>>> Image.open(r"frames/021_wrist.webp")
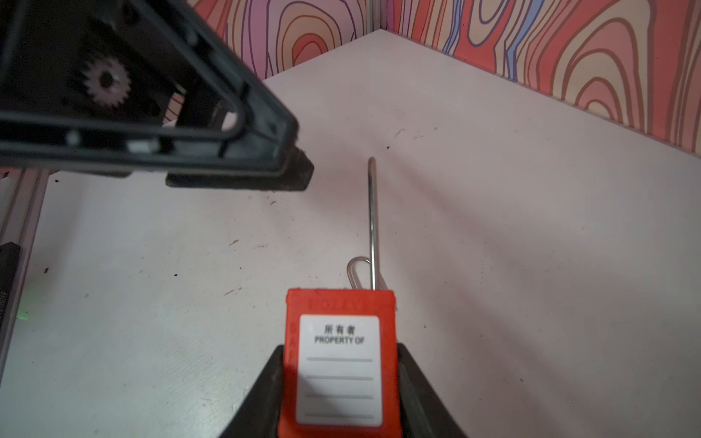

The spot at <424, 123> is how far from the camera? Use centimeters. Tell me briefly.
35.8 cm from the camera.

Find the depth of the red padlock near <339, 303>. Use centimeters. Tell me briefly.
Approximately 8.5 cm.

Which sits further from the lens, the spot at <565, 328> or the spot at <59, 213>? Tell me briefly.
the spot at <59, 213>

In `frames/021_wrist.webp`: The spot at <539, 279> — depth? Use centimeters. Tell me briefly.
Roughly 21.6 cm.

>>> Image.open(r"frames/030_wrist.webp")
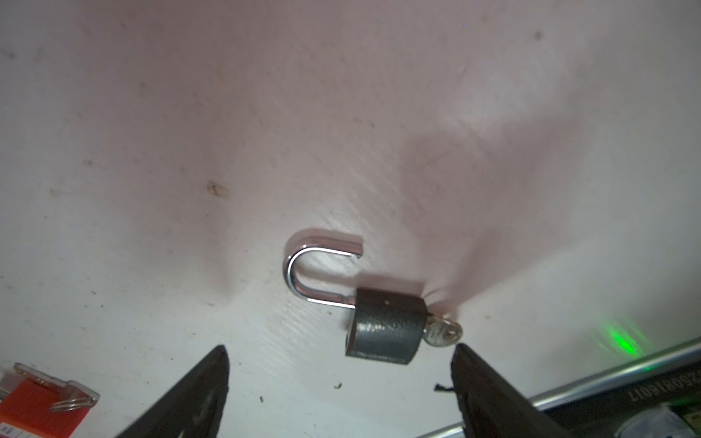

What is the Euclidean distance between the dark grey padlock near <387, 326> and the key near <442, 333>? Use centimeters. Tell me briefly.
About 2.9 cm.

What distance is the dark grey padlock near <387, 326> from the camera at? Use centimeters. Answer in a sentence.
The camera is 9.9 cm from the dark grey padlock near <387, 326>.

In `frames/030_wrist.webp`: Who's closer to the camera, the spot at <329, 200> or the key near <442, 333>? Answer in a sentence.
The nearer one is the spot at <329, 200>.

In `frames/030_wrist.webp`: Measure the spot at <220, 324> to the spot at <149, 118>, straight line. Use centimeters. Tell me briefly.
About 9.2 cm, straight-line.

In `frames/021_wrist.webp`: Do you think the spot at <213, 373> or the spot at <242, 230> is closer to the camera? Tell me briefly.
The spot at <213, 373>, it seems.

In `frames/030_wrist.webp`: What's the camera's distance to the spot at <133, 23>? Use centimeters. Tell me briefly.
Approximately 6.5 cm.

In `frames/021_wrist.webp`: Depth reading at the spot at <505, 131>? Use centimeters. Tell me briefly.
Estimated at 32.5 cm.

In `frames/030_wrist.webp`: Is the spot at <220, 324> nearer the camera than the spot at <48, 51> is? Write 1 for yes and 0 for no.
0

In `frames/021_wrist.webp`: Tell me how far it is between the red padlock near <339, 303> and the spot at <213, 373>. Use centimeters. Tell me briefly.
Just about 18.9 cm.

